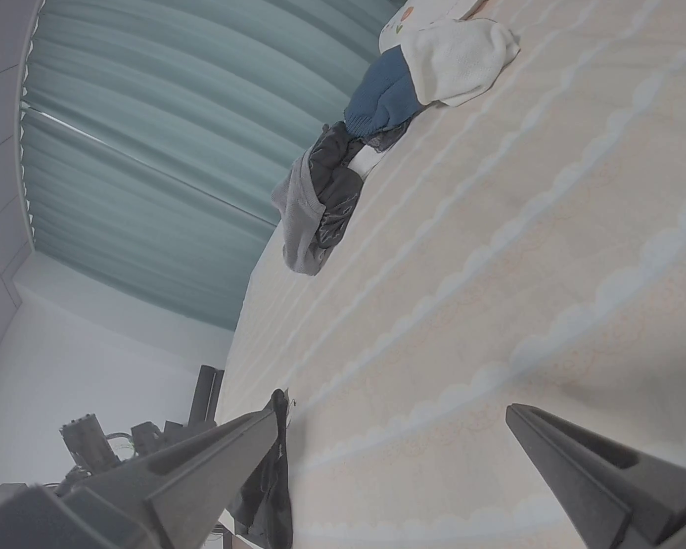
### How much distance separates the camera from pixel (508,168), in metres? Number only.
0.166

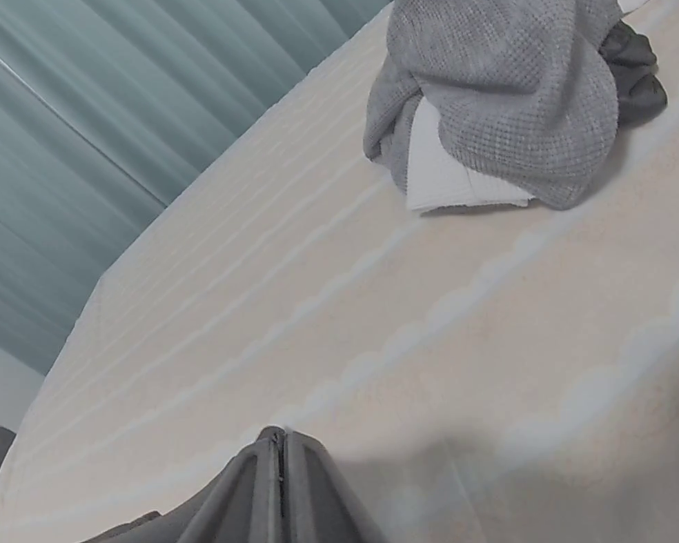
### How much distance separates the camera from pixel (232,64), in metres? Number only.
1.118

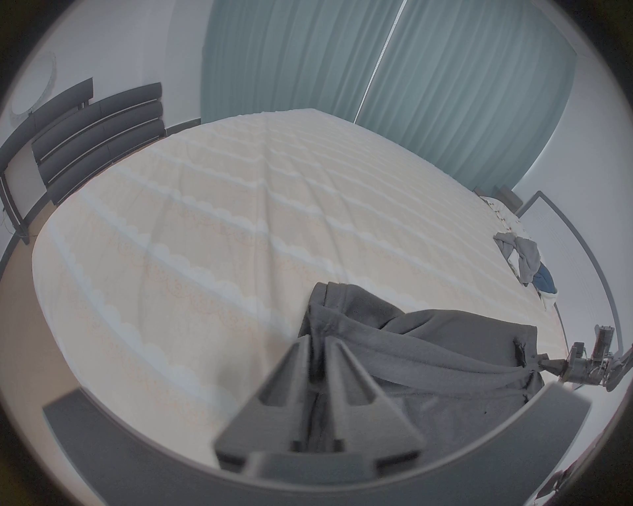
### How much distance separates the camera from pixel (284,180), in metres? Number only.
0.261

